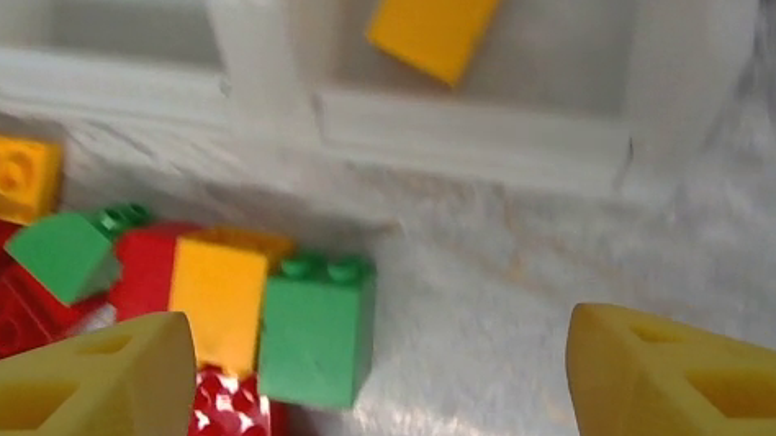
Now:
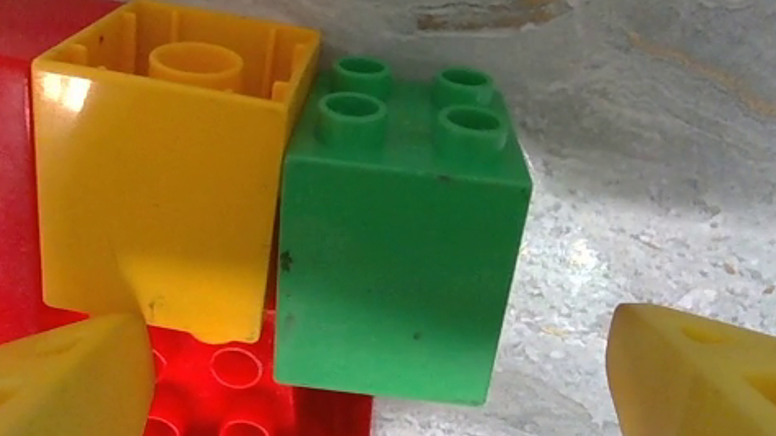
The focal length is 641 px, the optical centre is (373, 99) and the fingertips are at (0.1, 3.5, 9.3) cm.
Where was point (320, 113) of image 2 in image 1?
[283, 266]
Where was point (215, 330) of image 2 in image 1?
[234, 363]
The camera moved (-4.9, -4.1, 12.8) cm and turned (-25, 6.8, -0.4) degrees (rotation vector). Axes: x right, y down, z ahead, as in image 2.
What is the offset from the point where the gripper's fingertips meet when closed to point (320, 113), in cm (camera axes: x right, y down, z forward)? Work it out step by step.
Same point in image 1: (283, 266)
Lens distortion: small
Corrected for the turn = (283, 266) rotated by (25, -6.8, 0.4) degrees = (205, -19)
Shift in y = -19 - 113 = -132 px
Pixels from centre = -19 - 99 = -118 px
Depth = (focal length × move down - pixels from centre × move ahead) / shift = (641 × (-4.1) - (-118) × 12.8) / (-132) = (-2628.1 - (-1510.4)) / (-132) = -1117.7 / (-132) = 8.5 cm
Right of the camera = (x - centre x) × depth / focal length = (320 - 373) × 8.5 / 641 = -0.7 cm
Down from the camera = (y - centre y) × depth / focal length = (113 - 99) × 8.5 / 641 = 0.2 cm
From the fingertips = (right, down, depth) - fingertips = (-0.7, 0.2, 8.5) - (0.1, 3.5, 9.3) = (-0.8, -3.3, -0.8) cm
Would the fingertips close on that exact spot? no
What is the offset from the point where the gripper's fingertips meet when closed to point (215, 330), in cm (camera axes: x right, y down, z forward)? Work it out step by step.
Same point in image 1: (234, 363)
Lens distortion: small
Corrected for the turn = (234, 363) rotated by (25, -6.8, 0.4) degrees = (164, 72)
Shift in y = 72 - 330 = -258 px
Pixels from centre = 72 - 99 = -27 px
Depth = (focal length × move down - pixels from centre × move ahead) / shift = (641 × (-4.1) - (-27) × 12.8) / (-258) = (-2628.1 - (-345.6)) / (-258) = -2282.5 / (-258) = 8.8 cm
Right of the camera = (x - centre x) × depth / focal length = (215 - 373) × 8.8 / 641 = -2.2 cm
Down from the camera = (y - centre y) × depth / focal length = (330 - 99) × 8.8 / 641 = 3.2 cm
From the fingertips = (right, down, depth) - fingertips = (-2.2, 3.2, 8.8) - (0.1, 3.5, 9.3) = (-2.3, -0.3, -0.5) cm
Would the fingertips close on that exact spot? maybe
